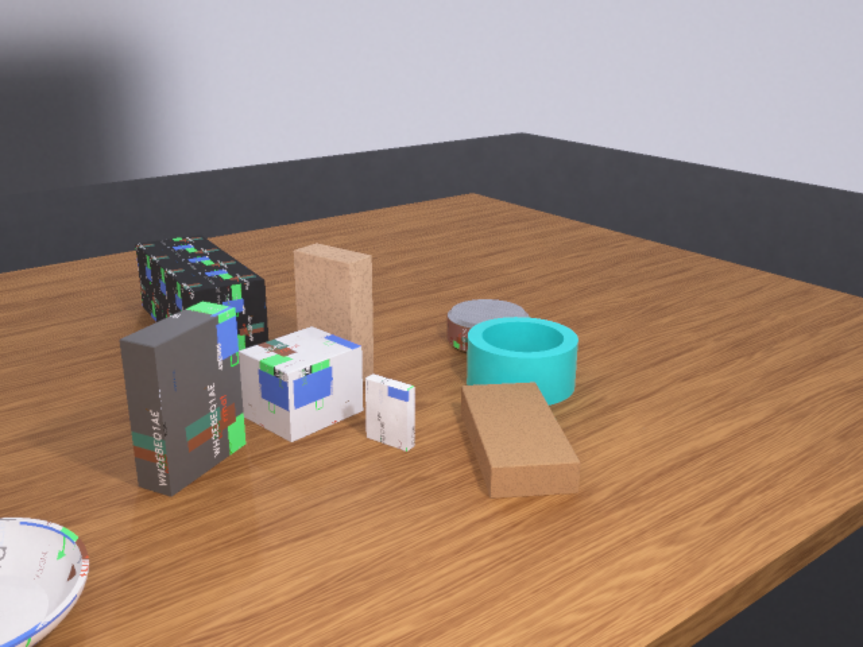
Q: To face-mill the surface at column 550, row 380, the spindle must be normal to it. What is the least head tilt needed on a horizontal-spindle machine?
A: around 0°
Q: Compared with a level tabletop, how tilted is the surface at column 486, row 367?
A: around 90°
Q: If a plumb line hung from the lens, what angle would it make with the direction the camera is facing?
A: around 69°
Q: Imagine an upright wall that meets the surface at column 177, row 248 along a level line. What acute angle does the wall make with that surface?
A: around 90°
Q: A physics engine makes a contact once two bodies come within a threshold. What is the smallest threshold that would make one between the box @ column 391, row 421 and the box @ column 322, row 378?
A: around 4 centimeters
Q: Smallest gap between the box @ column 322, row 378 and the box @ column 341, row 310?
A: around 2 centimeters
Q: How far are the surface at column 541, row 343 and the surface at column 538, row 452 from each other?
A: around 21 centimeters
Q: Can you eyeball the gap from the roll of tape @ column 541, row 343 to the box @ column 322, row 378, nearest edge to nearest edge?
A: around 11 centimeters
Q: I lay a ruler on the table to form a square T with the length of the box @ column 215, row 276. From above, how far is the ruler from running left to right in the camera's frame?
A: around 32°
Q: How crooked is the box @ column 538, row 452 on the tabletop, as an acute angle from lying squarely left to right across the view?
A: around 83°
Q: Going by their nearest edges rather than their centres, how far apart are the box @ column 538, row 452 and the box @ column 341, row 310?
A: around 11 centimeters
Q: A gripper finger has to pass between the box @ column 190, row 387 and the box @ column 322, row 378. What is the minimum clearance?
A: around 3 centimeters
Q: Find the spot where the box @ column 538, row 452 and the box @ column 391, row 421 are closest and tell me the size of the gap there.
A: around 5 centimeters
